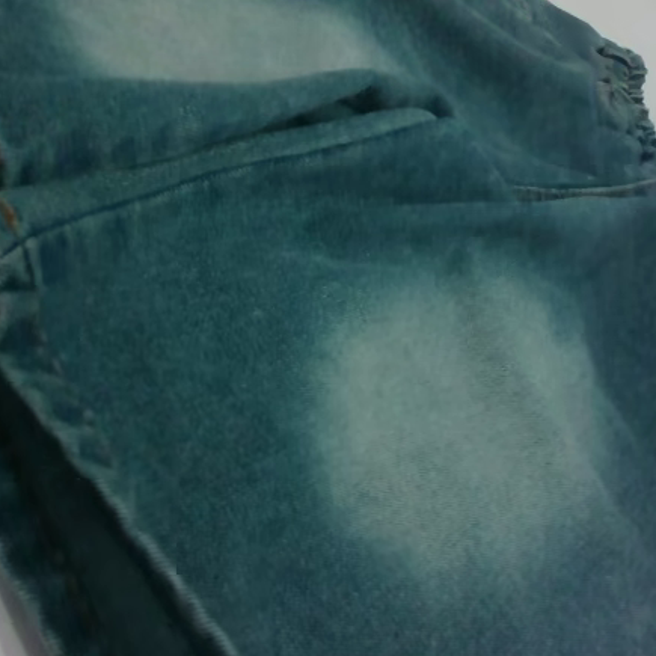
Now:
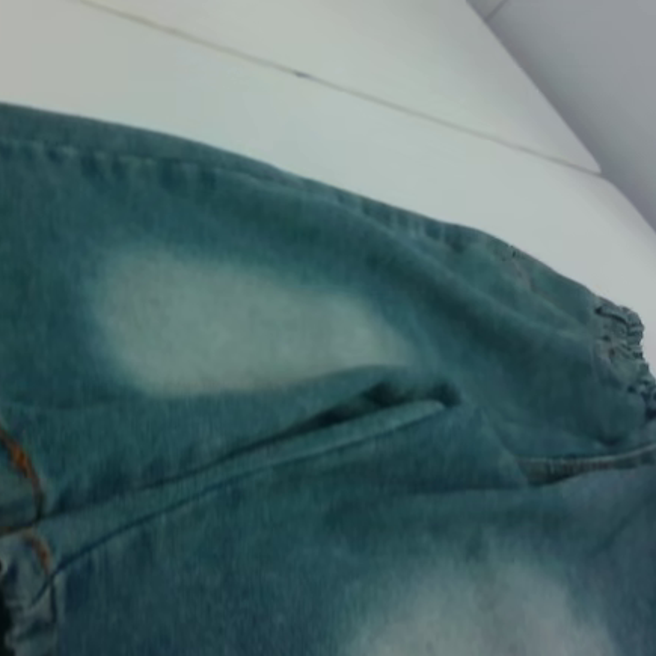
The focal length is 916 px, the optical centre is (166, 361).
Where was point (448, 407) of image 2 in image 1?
[440, 118]
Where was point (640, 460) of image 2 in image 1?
[632, 192]
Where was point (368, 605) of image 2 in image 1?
[347, 308]
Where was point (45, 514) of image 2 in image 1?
[7, 185]
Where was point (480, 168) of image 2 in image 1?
out of view
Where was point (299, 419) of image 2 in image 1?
[281, 114]
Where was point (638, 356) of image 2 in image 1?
[638, 101]
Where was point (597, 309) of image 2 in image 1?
[600, 49]
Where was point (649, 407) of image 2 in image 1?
[645, 151]
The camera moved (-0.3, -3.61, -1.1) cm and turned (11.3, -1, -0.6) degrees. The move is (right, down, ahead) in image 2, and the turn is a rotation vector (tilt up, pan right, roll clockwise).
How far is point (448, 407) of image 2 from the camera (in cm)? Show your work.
Match in image 1: (440, 118)
Lens distortion: small
Without the rotation = (440, 118) rotated by (-11.3, 1, 0.6) degrees = (450, 306)
Shift in y = 306 - 407 = -101 px
Pixels from centre = 306 - 361 = -55 px
Depth = (focal length × move down - pixels from centre × move ahead) / shift = (916 × (-3.61) - (-55) × (-1.1)) / (-101) = (-3306.76 - 60.5) / (-101) = -3367.26 / (-101) = 33.3 cm
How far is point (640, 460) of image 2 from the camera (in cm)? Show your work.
Match in image 1: (632, 192)
Lens distortion: too large to triangulate
Depth ≈ 42.8 cm
